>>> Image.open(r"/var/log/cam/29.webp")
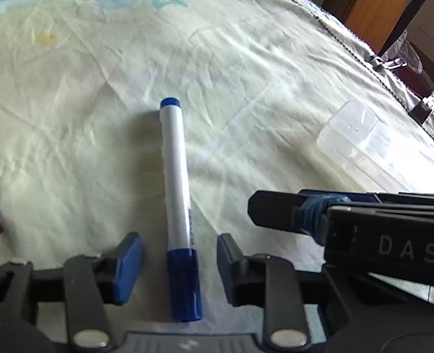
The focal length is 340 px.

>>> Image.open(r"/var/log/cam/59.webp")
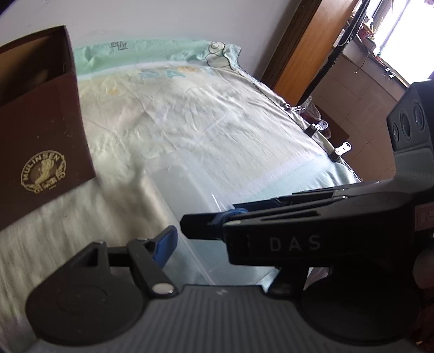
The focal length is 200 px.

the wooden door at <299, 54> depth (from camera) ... 0.553 m
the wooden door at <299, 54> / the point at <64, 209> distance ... 0.731 m
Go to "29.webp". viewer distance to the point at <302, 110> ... 0.256 m
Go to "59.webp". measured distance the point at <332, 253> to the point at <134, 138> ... 0.224 m
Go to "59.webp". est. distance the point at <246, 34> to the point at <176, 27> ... 0.219 m
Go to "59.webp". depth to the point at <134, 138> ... 0.216 m
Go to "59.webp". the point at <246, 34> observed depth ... 0.443 m
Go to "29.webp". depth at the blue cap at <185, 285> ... 0.148 m
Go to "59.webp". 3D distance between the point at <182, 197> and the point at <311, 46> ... 0.702 m
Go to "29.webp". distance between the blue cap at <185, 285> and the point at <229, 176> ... 0.076 m
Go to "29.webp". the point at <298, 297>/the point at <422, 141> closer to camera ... The point at <298, 297>
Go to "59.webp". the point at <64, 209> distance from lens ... 0.140 m
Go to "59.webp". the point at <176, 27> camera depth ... 0.318 m
